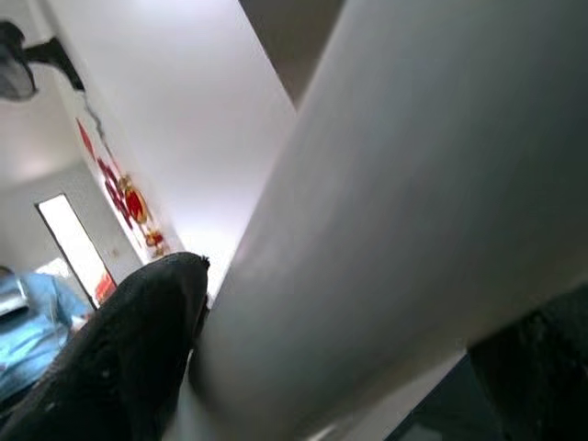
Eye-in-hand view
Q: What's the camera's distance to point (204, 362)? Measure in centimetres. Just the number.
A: 7.6
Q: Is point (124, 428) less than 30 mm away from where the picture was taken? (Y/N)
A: N
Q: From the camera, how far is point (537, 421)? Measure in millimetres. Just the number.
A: 63
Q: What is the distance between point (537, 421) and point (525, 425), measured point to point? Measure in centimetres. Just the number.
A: 0.3
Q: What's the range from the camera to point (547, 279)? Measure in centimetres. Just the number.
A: 6.1
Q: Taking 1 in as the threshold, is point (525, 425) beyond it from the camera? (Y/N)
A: Y
